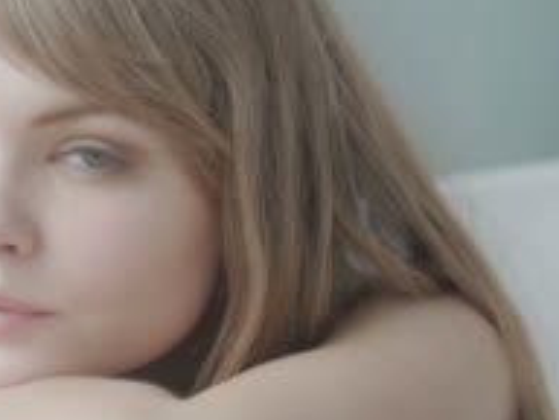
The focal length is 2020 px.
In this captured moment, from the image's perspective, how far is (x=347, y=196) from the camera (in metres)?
1.05

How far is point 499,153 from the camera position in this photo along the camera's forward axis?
9.61ft

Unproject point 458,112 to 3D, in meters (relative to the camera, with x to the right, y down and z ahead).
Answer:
(0.25, -0.14, 2.87)

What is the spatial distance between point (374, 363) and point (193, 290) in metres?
0.11

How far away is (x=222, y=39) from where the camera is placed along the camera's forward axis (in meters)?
0.96

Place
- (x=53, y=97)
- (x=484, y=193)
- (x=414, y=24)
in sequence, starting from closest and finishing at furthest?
(x=53, y=97)
(x=484, y=193)
(x=414, y=24)

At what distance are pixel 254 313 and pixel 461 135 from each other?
192 cm

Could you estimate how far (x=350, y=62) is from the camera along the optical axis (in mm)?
1049

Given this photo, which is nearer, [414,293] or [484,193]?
[414,293]

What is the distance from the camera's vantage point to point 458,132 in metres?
2.89

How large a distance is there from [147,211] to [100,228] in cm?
2

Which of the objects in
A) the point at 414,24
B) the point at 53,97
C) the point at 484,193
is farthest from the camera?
the point at 414,24

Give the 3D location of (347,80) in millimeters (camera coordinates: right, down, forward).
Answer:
(35, -67, 1049)

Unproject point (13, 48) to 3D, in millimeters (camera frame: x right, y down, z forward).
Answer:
(-124, -75, 935)

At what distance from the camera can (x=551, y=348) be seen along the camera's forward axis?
6.19 feet

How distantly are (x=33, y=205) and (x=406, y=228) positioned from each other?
0.79ft

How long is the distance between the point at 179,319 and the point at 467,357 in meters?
0.15

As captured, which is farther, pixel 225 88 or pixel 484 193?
pixel 484 193

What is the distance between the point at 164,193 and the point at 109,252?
0.04 meters

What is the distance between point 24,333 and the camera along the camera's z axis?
966mm

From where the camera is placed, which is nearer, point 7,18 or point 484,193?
point 7,18

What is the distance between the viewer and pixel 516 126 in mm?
2940

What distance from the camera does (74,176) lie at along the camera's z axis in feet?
3.13
